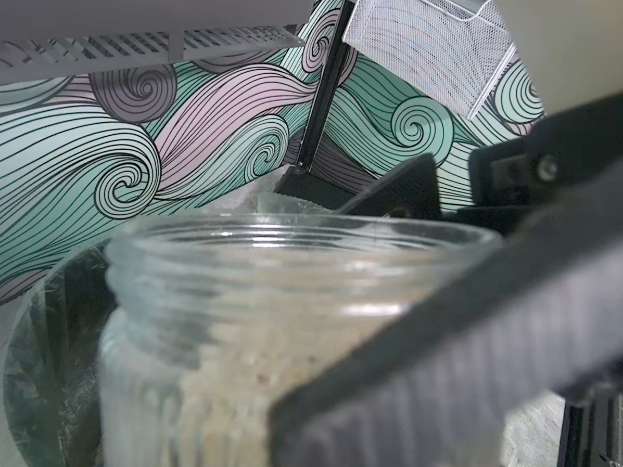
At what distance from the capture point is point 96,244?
24.6 cm

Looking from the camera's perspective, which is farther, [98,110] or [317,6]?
[317,6]

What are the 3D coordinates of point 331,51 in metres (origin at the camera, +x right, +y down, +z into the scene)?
(0.040, -0.362, 0.769)

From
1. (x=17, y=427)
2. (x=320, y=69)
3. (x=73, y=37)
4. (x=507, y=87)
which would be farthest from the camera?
(x=320, y=69)

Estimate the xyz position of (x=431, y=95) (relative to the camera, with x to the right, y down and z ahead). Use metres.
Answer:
(0.205, -0.221, 0.627)

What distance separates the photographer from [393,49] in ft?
2.089

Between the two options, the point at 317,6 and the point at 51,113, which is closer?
the point at 51,113

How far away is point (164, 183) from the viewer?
600mm

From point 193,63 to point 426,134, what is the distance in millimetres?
475

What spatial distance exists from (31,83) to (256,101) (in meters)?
0.374

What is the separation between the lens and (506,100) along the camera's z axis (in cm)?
65.7

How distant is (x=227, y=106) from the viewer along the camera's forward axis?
0.621 meters

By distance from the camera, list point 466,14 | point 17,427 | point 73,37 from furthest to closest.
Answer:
point 466,14
point 73,37
point 17,427

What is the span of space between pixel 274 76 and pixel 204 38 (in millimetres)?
381

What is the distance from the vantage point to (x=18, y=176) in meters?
0.405

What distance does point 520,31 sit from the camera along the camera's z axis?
97mm

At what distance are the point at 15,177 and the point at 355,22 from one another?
0.577 m

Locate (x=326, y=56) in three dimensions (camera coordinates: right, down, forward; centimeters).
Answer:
(2.9, -35.4, 77.3)

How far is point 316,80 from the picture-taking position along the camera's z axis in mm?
794

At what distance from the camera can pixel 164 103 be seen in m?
0.515

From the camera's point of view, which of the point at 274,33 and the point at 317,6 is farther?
the point at 317,6

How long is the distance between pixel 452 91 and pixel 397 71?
100 mm

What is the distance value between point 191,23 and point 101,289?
0.716ft
